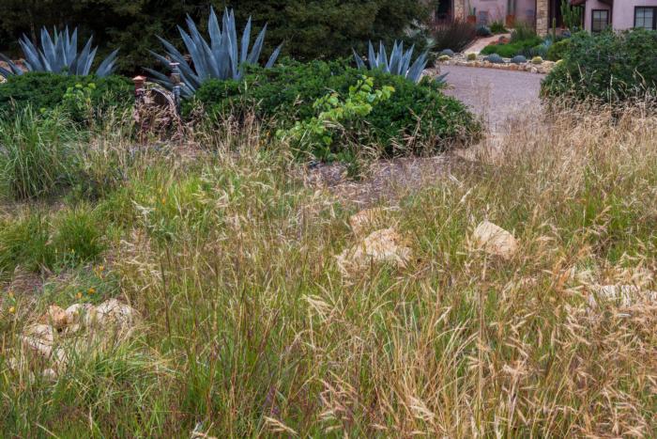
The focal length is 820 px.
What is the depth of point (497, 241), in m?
4.188
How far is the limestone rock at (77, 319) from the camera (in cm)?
346.3
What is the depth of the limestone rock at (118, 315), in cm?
356.3
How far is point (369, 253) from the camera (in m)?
3.889
